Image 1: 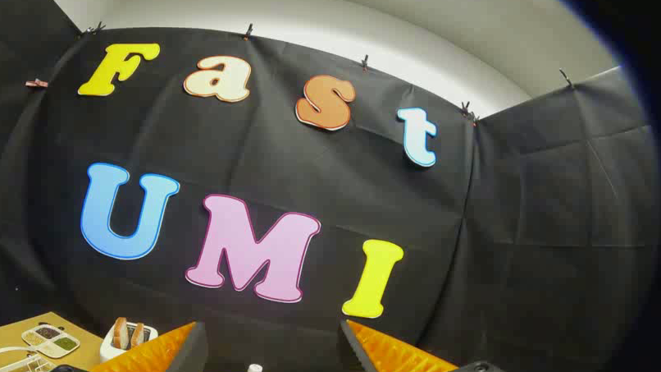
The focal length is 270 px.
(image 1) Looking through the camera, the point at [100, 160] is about 0.625 m away.
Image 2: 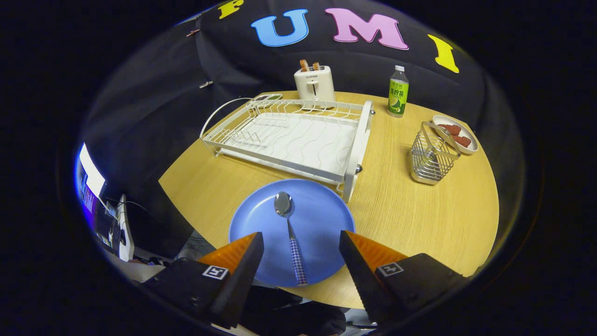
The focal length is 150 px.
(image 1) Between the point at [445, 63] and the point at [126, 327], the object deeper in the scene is the point at [445, 63].
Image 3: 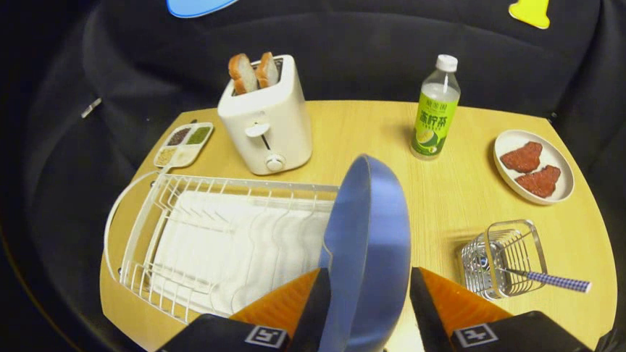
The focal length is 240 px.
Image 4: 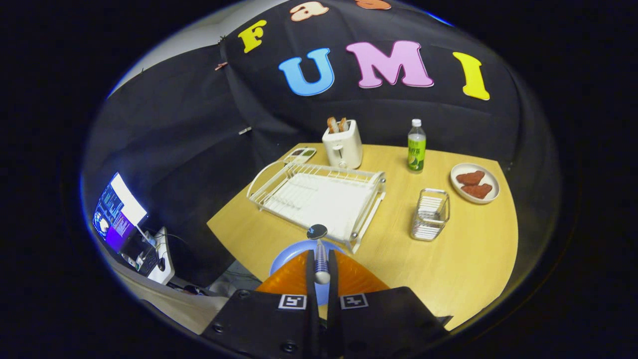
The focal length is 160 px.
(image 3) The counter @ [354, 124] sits 0.499 m from the camera.
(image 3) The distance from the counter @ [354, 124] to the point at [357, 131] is 0.025 m.
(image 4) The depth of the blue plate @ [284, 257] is 0.372 m.
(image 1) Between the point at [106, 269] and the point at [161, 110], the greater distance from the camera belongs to the point at [161, 110].
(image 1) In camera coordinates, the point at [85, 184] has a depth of 0.590 m.
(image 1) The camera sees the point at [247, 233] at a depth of 0.736 m.
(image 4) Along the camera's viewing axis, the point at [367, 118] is 0.738 m out.
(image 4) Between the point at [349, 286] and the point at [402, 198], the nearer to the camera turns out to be the point at [349, 286].
